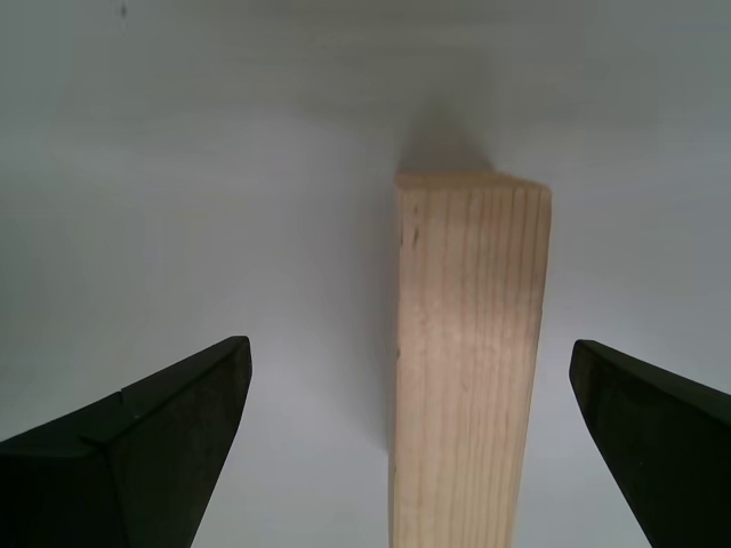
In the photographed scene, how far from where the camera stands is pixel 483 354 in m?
0.110

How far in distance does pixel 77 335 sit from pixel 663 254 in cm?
25.6

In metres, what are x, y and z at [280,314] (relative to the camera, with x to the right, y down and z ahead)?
(-0.040, 0.017, 0.191)

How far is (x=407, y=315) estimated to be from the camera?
0.107 m

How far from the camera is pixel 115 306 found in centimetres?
19.4

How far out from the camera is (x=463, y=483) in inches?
4.76

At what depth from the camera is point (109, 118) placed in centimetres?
17.1

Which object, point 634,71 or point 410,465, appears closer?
point 410,465

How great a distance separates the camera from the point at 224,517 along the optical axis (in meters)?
0.223

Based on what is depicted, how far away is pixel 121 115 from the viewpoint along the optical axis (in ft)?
0.558

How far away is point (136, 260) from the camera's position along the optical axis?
0.188m

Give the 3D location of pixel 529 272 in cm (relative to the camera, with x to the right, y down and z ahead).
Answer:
(3.6, -0.1, 10.4)

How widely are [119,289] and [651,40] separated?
0.231 meters

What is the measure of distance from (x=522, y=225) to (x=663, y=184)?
0.110 meters

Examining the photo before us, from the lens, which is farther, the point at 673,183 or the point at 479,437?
the point at 673,183

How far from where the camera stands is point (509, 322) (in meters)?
0.107

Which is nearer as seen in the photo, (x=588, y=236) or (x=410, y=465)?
(x=410, y=465)

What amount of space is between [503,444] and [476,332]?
0.107 feet

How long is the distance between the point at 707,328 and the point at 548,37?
5.44 inches

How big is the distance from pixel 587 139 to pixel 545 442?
0.454 feet

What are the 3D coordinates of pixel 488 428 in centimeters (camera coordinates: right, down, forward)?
(3.0, 4.0, 11.6)
